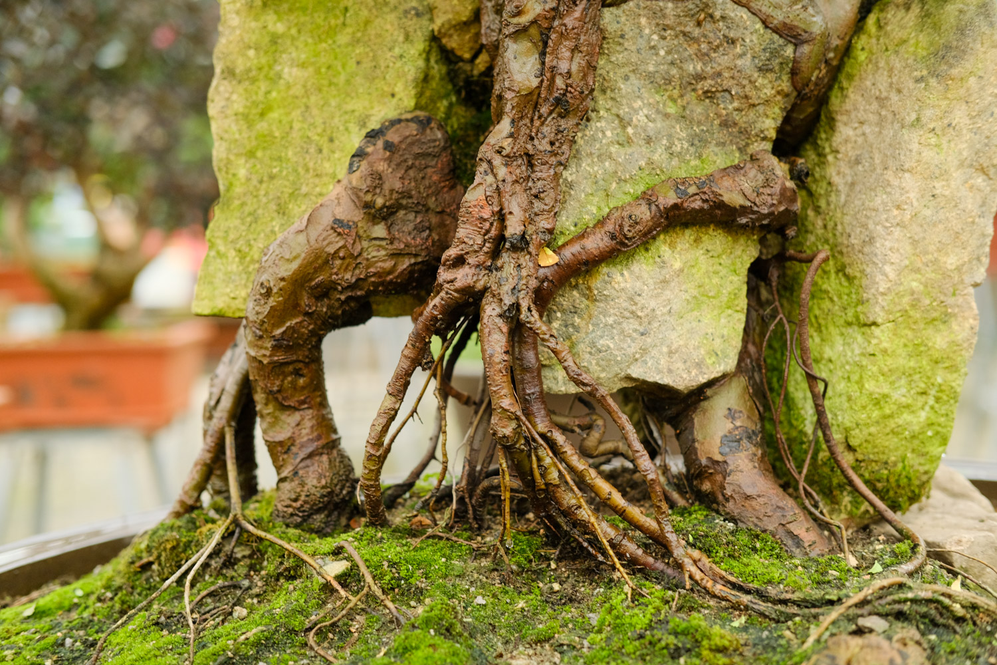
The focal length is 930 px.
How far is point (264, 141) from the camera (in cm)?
40.0
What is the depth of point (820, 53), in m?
0.346
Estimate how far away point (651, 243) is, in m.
0.344
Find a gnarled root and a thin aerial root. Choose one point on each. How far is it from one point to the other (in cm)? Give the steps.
Gnarled root: pixel (318, 301), depth ≈ 36.7 cm
Thin aerial root: pixel (827, 423), depth ≈ 35.4 cm
Difference in the image plane ≈ 20.2 cm
Depth difference = 36.7 − 35.4 = 1.3 cm
Distance = √(difference in the image plane² + depth difference²) = √(20.2² + 1.3²) = 20.2 cm
